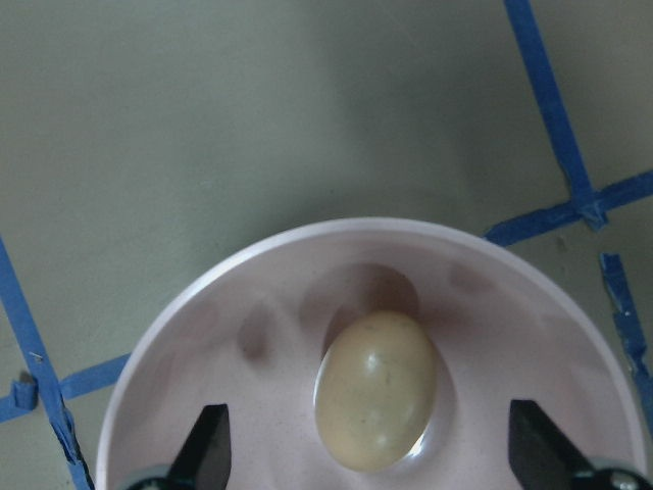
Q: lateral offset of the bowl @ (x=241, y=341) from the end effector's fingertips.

1.8 inches left

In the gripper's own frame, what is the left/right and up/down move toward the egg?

0.1 inches right; 0.4 inches up

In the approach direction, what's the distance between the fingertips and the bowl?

around 0.9 inches

